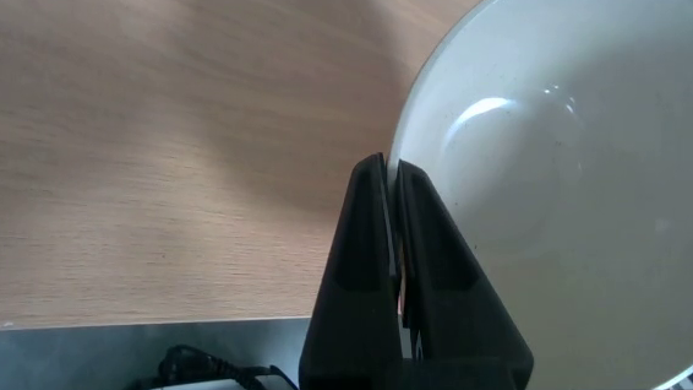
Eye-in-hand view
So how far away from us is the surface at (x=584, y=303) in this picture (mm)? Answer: approximately 157 millimetres
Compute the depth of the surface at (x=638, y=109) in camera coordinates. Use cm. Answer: approximately 15.4 centimetres
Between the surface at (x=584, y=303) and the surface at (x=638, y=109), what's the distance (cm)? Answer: approximately 8.2 centimetres
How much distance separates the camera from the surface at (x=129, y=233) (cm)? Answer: approximately 13.6 centimetres
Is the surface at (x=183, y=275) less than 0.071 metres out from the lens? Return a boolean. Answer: false
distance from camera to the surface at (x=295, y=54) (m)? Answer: approximately 0.191 metres
